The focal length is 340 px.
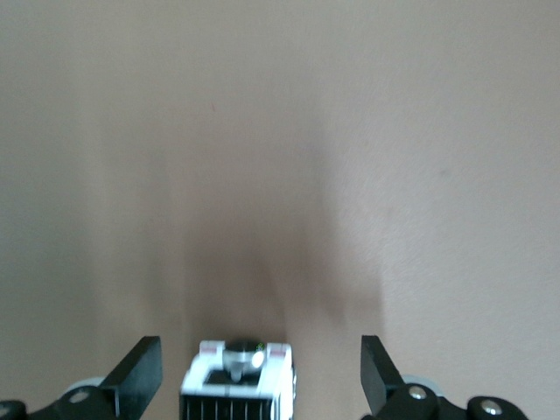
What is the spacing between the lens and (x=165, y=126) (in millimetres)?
190

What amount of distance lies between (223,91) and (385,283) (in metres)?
0.14

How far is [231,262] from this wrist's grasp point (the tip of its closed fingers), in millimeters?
46

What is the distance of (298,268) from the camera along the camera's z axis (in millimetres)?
185

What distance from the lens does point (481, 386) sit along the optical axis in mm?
179

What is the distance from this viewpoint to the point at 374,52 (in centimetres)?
18.0

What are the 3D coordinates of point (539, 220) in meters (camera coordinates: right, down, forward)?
(0.134, 0.004, 0.175)

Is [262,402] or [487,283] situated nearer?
[262,402]

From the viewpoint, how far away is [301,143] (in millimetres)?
184

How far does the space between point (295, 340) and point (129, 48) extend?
18.9 cm

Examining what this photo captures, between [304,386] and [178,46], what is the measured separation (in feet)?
0.66

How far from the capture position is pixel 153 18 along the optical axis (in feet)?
0.62

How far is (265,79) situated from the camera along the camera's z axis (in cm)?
18.5

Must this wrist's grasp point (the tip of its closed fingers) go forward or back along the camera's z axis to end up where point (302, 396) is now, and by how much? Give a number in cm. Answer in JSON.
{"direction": "forward", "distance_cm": 2.2}

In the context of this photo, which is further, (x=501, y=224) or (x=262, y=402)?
(x=501, y=224)

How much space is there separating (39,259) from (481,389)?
0.846ft

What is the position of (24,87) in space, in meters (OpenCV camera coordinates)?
(-0.151, -0.074, 0.197)

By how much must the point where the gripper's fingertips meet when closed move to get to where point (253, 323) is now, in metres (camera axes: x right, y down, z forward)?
(-0.006, -0.002, 0.023)

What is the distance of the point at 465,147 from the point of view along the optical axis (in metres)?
0.18

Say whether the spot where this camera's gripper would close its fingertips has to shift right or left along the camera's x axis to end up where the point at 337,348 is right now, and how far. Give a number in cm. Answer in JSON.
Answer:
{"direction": "right", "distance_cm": 4.0}

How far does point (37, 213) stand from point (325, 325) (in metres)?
0.18

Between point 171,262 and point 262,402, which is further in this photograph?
point 171,262

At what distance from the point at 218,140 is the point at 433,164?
11.7 centimetres

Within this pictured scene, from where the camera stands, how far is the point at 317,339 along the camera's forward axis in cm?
18.5

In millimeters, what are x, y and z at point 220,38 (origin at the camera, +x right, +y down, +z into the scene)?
(-35, -97, 187)
